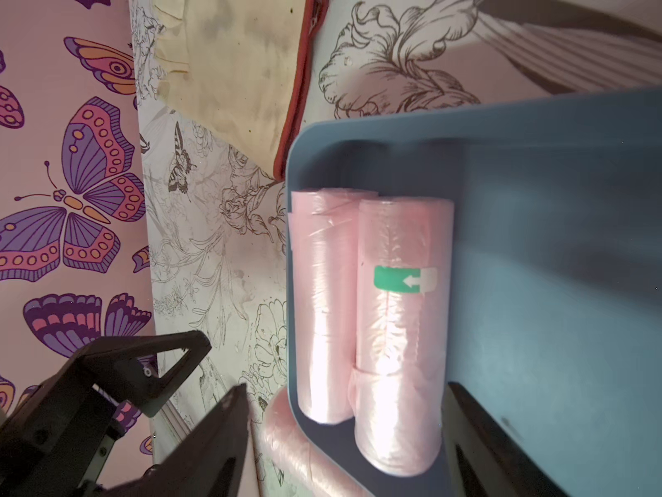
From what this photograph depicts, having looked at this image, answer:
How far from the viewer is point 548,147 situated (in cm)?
11.1

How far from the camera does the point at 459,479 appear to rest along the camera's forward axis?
84 millimetres

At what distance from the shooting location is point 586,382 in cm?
11.4

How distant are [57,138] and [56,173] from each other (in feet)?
0.156

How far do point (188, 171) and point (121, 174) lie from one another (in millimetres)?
244

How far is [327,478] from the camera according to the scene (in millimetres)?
174

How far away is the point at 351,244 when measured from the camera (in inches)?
5.58

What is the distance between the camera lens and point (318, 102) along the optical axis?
195 millimetres

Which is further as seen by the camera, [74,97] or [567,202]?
[74,97]

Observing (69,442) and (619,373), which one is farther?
(69,442)

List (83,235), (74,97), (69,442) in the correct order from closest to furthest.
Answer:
1. (69,442)
2. (74,97)
3. (83,235)

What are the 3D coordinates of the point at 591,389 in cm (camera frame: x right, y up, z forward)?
(11.1, -5.6, 11.3)

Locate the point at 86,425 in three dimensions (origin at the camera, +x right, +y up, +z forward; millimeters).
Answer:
(-143, -97, 173)

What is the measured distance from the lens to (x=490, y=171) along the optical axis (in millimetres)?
127

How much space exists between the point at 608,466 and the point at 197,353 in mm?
236

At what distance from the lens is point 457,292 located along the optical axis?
146 millimetres

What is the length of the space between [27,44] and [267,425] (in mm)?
548

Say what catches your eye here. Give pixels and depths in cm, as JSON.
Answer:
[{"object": "green sticker", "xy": [395, 279], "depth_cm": 12.0}, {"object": "slate-blue storage box", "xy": [599, 257], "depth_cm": 10.6}, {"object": "wall", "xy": [292, 331], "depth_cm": 17.7}]
